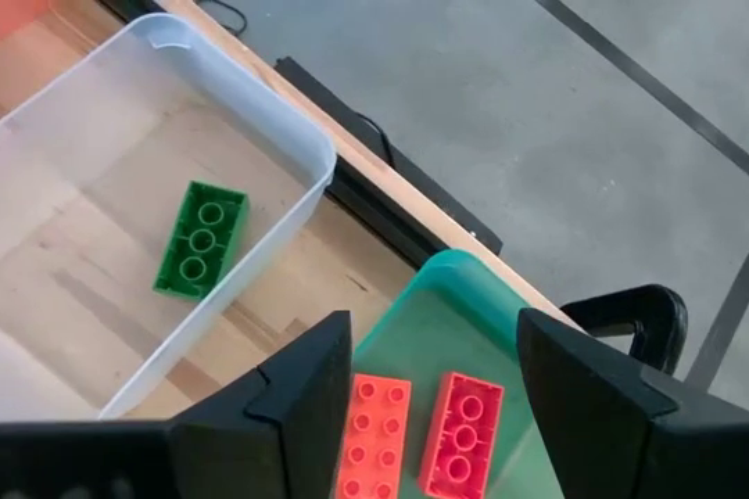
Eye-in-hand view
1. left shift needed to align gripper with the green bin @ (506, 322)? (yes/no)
No.
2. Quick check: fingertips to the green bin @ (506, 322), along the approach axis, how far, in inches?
Around 5.2 inches.
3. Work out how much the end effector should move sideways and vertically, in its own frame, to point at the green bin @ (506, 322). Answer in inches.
2.1 inches right / 2.9 inches down.
